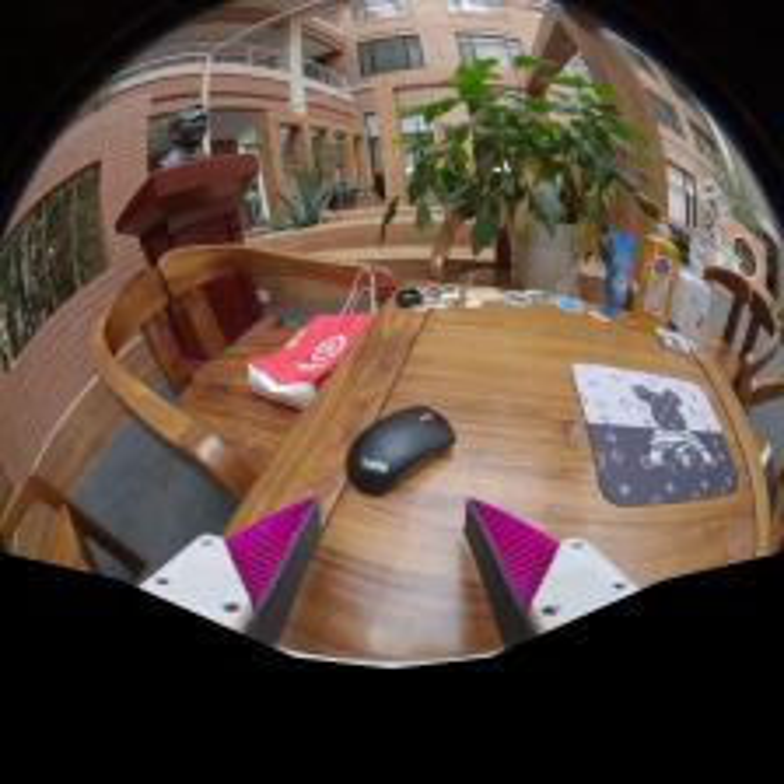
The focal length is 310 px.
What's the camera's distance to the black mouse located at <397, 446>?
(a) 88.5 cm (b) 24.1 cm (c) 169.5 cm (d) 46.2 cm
b
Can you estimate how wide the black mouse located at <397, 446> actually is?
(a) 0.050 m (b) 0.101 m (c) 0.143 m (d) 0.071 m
a
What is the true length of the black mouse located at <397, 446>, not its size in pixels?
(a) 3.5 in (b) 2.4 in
a
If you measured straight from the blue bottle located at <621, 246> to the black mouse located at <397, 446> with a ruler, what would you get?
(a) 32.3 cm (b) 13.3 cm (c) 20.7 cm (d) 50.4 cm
d
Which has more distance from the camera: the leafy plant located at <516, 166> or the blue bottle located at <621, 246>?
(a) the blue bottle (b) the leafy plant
b
